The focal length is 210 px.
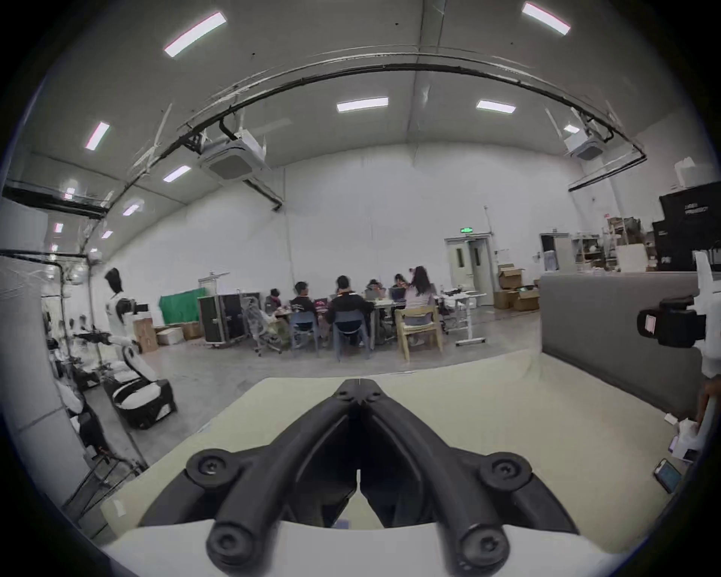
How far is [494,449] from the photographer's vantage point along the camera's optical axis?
1.593 ft

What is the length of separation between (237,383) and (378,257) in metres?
4.726

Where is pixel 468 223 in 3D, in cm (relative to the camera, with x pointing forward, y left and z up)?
(572.2, -323.0, 198.5)

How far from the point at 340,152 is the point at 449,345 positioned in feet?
20.959

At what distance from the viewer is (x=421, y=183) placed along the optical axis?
5.801 metres

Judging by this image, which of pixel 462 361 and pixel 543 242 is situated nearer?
pixel 462 361

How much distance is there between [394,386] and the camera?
1.137 metres

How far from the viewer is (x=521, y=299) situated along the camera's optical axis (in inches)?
168.08

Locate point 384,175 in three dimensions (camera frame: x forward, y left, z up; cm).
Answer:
(589.3, -71.9, 347.1)

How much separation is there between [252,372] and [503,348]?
3659mm

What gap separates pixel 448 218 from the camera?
18.932ft

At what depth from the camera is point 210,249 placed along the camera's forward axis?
6499 mm

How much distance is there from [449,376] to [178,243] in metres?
10.093

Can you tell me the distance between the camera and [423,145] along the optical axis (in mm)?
5745

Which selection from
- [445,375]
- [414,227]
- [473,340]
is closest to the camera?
[445,375]

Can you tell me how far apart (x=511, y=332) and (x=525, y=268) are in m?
4.023

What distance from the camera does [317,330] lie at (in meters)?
3.455

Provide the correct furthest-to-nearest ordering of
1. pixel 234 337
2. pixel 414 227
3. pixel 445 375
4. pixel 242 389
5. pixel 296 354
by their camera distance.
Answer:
pixel 414 227, pixel 234 337, pixel 296 354, pixel 242 389, pixel 445 375

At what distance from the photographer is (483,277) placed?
19.832 ft

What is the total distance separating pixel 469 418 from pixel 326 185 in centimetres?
669.8

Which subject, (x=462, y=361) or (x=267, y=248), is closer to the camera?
(x=462, y=361)

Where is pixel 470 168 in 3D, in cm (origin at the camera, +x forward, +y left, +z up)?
(563.0, -355.8, 393.5)
